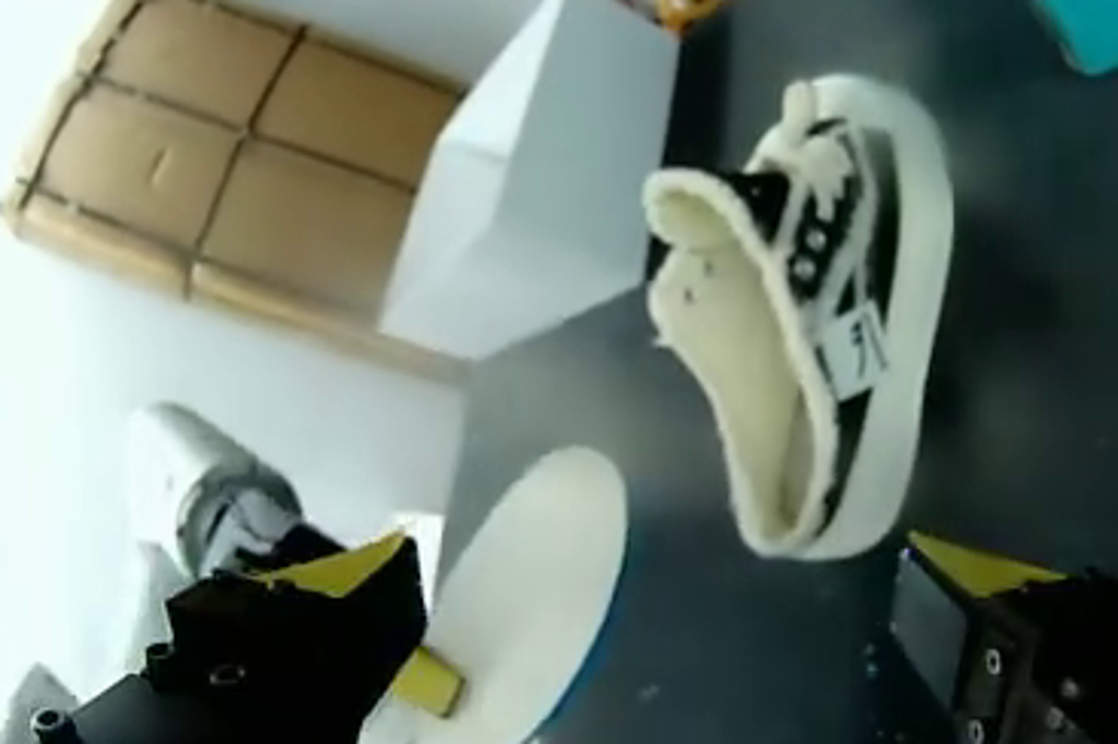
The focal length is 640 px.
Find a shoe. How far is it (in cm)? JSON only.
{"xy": [799, 285], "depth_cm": 25.3}
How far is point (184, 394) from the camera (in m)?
1.219
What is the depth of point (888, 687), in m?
0.245
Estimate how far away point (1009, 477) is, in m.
0.237
